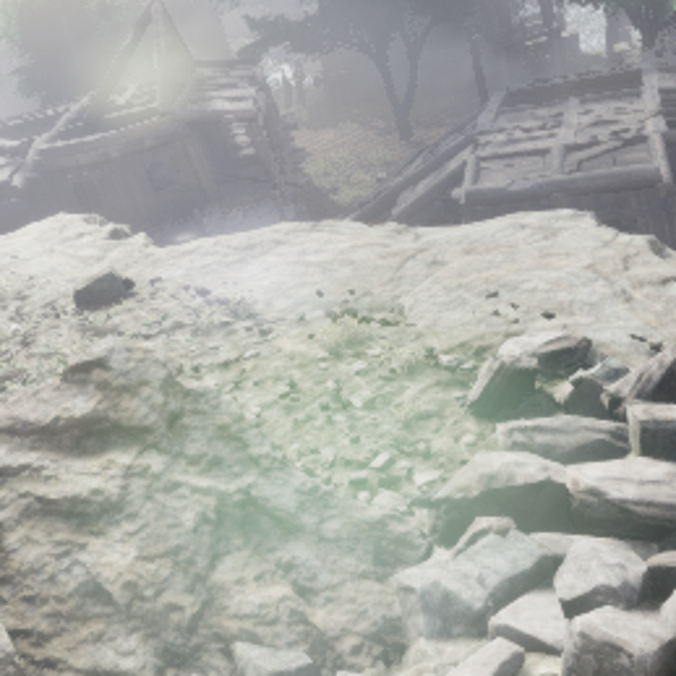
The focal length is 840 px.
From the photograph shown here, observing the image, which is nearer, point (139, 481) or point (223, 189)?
point (139, 481)

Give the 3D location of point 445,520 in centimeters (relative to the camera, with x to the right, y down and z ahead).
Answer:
(61, 108, 586)

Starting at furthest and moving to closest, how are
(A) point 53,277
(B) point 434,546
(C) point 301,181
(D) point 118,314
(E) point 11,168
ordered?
(C) point 301,181 > (E) point 11,168 > (A) point 53,277 > (D) point 118,314 > (B) point 434,546

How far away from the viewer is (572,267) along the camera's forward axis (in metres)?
8.85

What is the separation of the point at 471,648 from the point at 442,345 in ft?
11.9

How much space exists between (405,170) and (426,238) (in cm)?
2045

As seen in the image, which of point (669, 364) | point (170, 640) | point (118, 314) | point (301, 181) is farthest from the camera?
point (301, 181)

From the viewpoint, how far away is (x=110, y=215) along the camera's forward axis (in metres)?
24.8

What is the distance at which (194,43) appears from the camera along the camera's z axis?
4524 centimetres

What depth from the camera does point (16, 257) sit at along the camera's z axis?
1339cm

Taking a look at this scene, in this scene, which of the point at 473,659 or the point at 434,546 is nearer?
the point at 473,659

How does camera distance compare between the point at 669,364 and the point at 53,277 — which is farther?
the point at 53,277

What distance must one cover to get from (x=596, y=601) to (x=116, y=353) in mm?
3297

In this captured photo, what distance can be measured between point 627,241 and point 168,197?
17.6 m

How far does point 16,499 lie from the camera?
5461mm

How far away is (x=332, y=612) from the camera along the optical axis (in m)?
5.00

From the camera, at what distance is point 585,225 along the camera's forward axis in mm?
10219

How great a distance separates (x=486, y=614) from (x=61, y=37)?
130 feet

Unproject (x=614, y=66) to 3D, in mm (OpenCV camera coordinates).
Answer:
(9618, -9782, 30379)

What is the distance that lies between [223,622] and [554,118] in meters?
23.0

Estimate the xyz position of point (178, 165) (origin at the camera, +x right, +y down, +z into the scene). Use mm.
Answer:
(-4796, -5180, 24245)

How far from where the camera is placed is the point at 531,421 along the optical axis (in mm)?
6196

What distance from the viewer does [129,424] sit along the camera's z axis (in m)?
5.73
